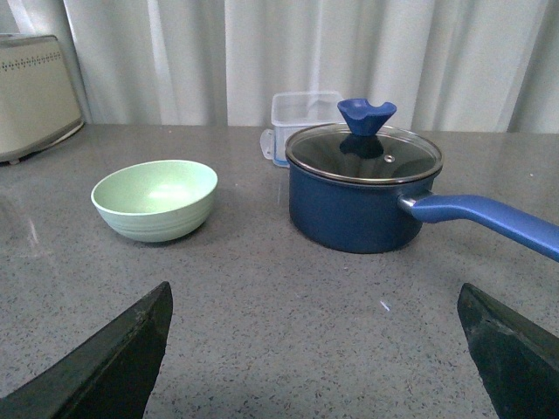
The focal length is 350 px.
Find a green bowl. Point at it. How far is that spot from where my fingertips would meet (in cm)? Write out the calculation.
Where the fingertips would meet: at (307, 291), depth ≈ 10.0 cm
Green bowl: at (152, 201), depth ≈ 44.0 cm
Forward = object depth - fingertip depth = 44.0 - 10.0 = 34.0 cm
Right of the fingertips ≈ -17.0 cm
Down from the fingertips ≈ -3.8 cm
Distance = sqrt(forward^2 + right^2 + down^2) = sqrt(34.0^2 + (-17.0)^2 + (-3.8)^2) = 38.2 cm
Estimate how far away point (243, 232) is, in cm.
40.5
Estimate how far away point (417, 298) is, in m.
0.312
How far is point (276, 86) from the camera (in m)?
0.735
